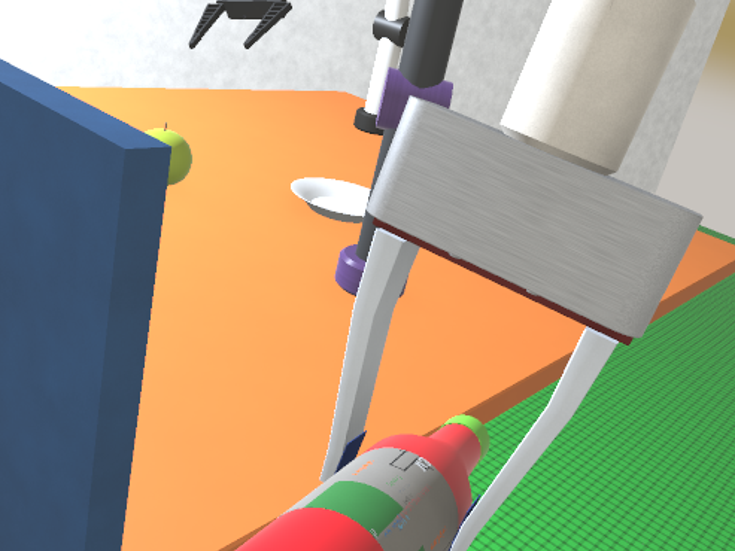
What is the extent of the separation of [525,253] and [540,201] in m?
0.020

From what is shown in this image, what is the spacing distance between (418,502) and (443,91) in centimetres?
51.2

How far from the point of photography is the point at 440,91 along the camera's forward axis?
758 millimetres

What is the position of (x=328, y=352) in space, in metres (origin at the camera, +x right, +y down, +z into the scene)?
(-0.034, 0.067, 0.703)

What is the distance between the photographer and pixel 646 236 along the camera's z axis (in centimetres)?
28.8

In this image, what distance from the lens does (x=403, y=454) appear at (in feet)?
1.157

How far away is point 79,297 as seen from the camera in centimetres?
31.7

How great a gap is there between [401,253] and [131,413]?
0.132 meters

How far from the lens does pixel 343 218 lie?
1021mm

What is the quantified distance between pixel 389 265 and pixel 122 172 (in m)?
0.114

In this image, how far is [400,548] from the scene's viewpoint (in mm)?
292

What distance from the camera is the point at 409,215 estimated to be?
322 millimetres

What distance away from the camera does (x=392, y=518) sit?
0.987ft

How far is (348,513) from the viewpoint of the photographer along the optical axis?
0.952 ft

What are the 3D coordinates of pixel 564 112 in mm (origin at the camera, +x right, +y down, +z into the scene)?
(72, -60, 294)

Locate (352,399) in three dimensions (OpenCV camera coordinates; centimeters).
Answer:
(-0.7, 5.5, 35.4)
